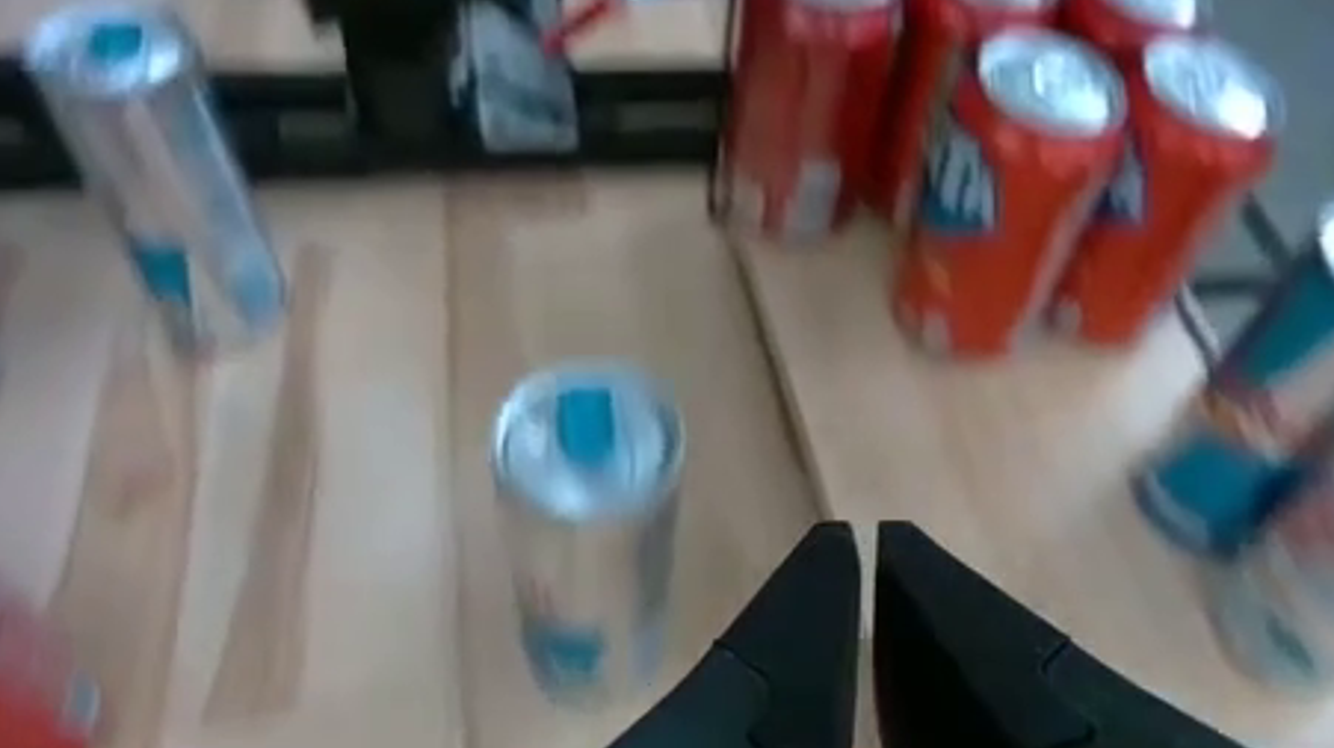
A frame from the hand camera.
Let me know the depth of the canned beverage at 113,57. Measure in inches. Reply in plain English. I'd say 12.9 in.
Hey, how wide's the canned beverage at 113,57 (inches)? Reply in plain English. Roughly 1.9 in.
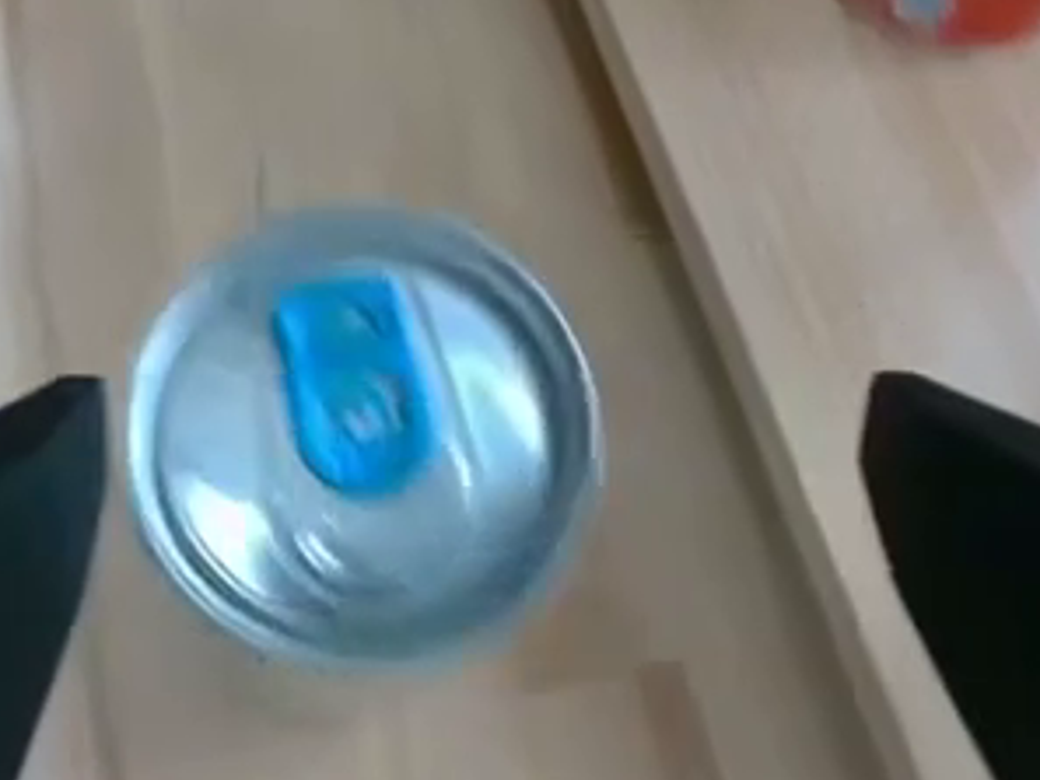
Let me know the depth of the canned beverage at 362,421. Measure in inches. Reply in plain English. I'd say 4.8 in.
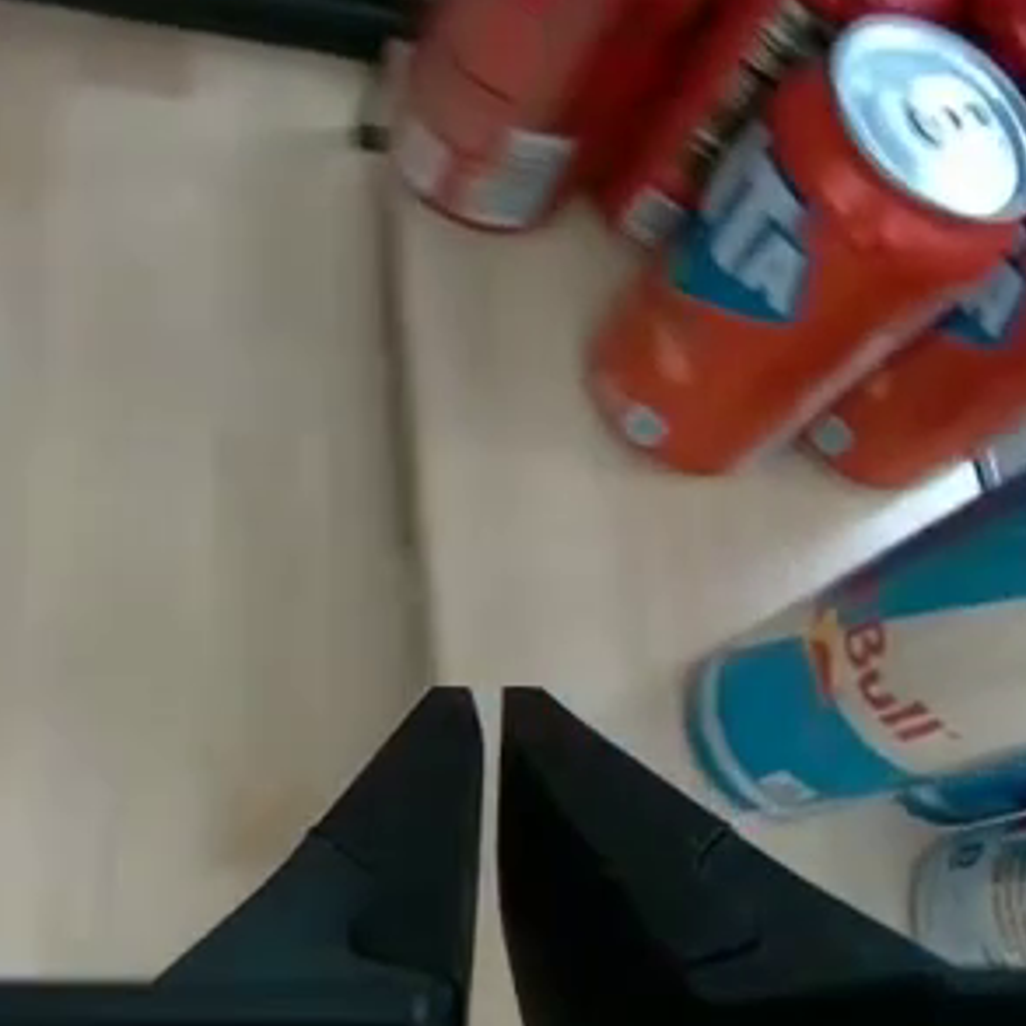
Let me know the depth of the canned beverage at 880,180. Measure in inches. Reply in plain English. I'd say 9.4 in.
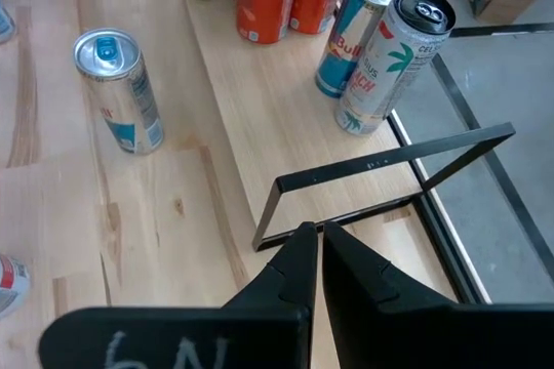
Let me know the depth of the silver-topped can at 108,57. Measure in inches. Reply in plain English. I'd say 10.7 in.
